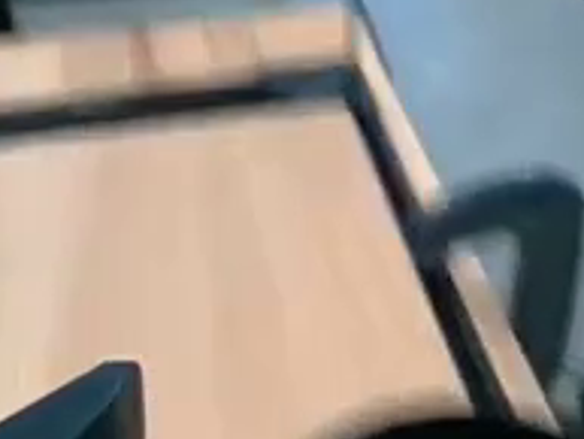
- nearer item, point (394, 65) vs point (264, 292): point (264, 292)
- nearer item, point (22, 264) vs point (467, 110): point (22, 264)
- nearer item, point (364, 71) vs point (322, 407): point (322, 407)
- point (301, 195) z-depth (cm): 43.5
- Euclidean point (322, 407)–point (364, 71) (cm): 27.5
- line length point (394, 65) to point (301, 195) (cm): 190.5
